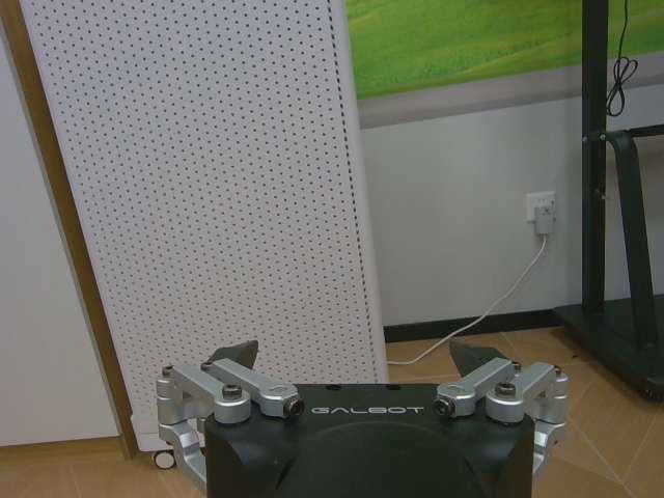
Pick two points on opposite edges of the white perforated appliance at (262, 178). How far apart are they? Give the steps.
Actual size ≈ 54.3 cm
Opposite edges: (83, 226), (360, 152)
Size in pixels = sqrt((360 - 83)^2 + (226 - 152)^2) = 287 px
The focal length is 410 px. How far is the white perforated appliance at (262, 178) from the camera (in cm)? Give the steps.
Depth = focal length * actual size / size in pixels = 410 * 54.3 / 287 = 77.6 cm
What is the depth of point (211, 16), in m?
0.675
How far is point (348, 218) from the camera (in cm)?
74.2
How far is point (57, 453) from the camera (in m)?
0.979
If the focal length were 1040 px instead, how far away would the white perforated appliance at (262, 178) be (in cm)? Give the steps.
Depth = focal length * actual size / size in pixels = 1040 * 54.3 / 287 = 196.8 cm
